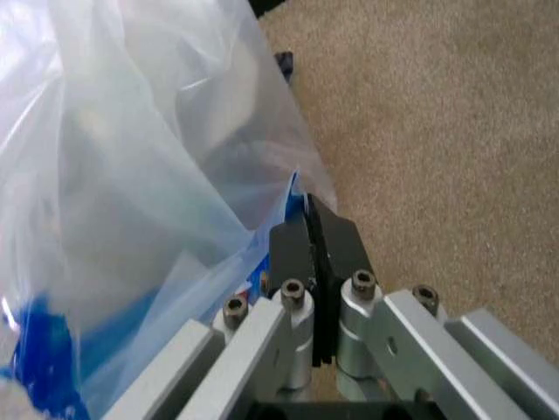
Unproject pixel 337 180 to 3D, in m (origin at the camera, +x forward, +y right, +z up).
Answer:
(0.416, 0.088, 0.035)

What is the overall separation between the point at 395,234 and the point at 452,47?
21.9 centimetres

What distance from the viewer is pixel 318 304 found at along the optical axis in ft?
0.313

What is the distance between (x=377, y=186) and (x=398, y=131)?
0.067 meters

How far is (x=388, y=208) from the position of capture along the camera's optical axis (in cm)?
37.6

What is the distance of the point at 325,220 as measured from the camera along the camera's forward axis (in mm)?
117

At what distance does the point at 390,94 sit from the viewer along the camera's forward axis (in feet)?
1.360

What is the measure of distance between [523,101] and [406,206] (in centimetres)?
16.6

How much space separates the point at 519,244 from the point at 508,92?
14.8 centimetres

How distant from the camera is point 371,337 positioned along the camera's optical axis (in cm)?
8.4

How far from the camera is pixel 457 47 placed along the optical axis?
0.393 meters

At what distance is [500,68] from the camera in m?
0.364

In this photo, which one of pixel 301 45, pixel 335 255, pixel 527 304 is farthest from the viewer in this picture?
pixel 301 45

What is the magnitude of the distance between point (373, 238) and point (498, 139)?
0.574 feet

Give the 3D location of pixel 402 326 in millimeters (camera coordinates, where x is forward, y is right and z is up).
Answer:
(71, 31, -22)

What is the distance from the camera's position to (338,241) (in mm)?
107

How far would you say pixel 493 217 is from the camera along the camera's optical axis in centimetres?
32.8

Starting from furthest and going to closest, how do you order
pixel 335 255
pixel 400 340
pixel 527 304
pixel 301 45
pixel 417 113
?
1. pixel 301 45
2. pixel 417 113
3. pixel 527 304
4. pixel 335 255
5. pixel 400 340

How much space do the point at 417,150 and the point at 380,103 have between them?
0.257ft

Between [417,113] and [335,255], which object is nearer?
[335,255]

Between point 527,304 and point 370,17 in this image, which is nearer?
point 527,304

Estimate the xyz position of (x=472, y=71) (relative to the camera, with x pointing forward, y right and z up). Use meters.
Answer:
(0.377, 0.261, 0.142)

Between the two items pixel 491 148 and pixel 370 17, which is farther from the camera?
pixel 370 17
